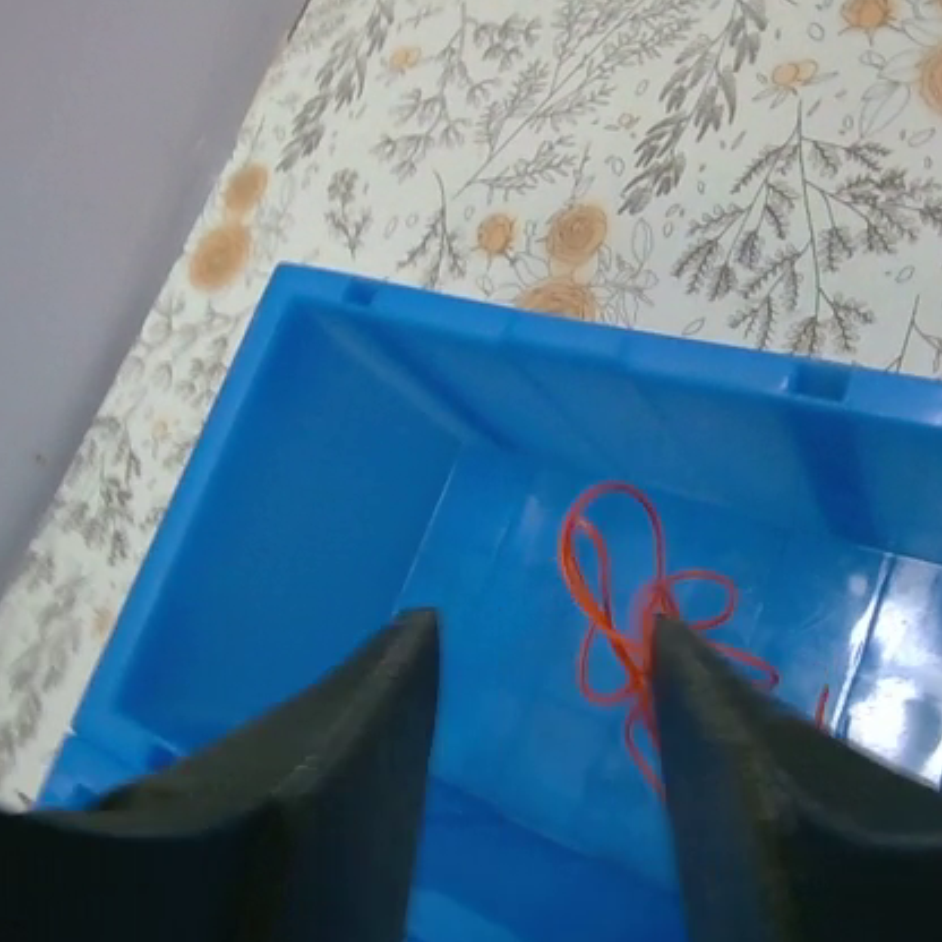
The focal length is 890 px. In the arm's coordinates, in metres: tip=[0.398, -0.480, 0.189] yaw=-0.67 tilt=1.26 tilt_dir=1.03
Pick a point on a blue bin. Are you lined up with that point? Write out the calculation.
Blue bin: pixel (397, 451)
Spot straight below the gripper: (735, 745)
Error right in the image ≈ -0.107 m
Error up in the image ≈ 0.105 m
Image right, in the arm's axes = (cos(yaw), sin(yaw)) = (cos(-0.67), sin(-0.67)) = (0.784, -0.621)
Image up, in the arm's axes = (-sin(yaw), cos(yaw)) = (0.621, 0.784)
Move = error right × image right + error up × image up = -0.107 × (0.784, -0.621) + 0.105 × (0.621, 0.784) = (-0.019, 0.149) m
Target = tip + move = (0.398, -0.480) + (-0.019, 0.149) = (0.379, -0.331) m
Length of the move = √((-0.019)² + 0.149²) = 0.150 m
Lined up (within 0.02 m)? 0.150 ≥ 0.02, so no
